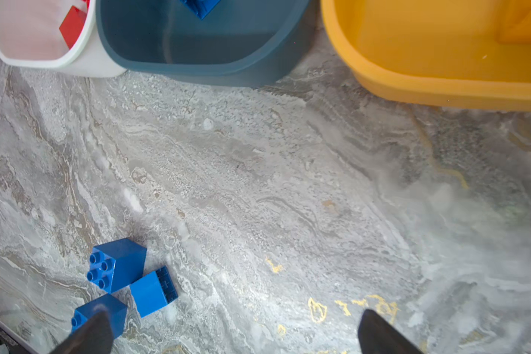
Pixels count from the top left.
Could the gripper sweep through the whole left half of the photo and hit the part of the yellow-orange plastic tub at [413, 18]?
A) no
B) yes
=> A
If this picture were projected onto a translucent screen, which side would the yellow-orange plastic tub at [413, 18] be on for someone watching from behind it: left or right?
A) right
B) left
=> B
